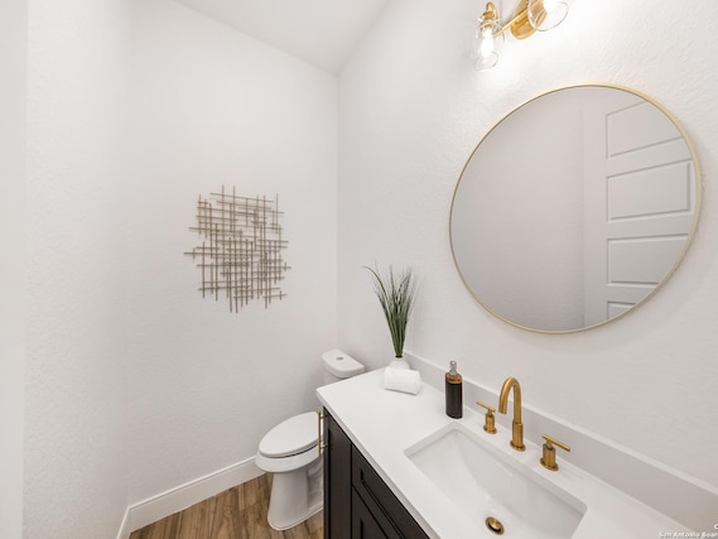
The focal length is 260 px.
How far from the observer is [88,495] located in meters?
0.94

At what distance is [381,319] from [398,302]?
0.25 metres

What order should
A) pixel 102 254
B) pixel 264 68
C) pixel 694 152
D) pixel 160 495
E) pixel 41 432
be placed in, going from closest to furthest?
pixel 694 152 → pixel 41 432 → pixel 102 254 → pixel 160 495 → pixel 264 68

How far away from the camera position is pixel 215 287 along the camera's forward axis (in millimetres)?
1535

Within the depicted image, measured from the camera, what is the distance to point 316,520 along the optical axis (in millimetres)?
1387

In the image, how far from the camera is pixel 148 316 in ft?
4.50

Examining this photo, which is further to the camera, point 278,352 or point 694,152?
point 278,352

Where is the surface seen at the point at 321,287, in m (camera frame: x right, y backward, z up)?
(-0.27, -1.90, -0.13)

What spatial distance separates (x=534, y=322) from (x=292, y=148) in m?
1.71

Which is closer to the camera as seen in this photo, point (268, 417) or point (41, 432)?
point (41, 432)

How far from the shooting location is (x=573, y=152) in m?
0.72

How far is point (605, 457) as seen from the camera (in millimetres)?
643

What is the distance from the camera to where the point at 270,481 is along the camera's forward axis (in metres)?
1.65

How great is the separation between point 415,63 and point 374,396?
1.54 m

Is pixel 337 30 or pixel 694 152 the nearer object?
pixel 694 152

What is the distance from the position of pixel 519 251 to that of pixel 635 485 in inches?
25.0

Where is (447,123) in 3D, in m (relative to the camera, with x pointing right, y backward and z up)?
(0.38, -1.09, 0.62)

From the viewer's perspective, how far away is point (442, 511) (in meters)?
0.57

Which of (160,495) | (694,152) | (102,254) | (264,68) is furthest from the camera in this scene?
(264,68)

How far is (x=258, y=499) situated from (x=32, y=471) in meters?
1.21

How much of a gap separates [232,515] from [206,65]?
2.53 metres

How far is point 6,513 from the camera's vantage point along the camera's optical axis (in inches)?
24.3

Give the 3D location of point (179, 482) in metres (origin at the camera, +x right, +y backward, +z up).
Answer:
(-1.00, -1.46, -1.19)
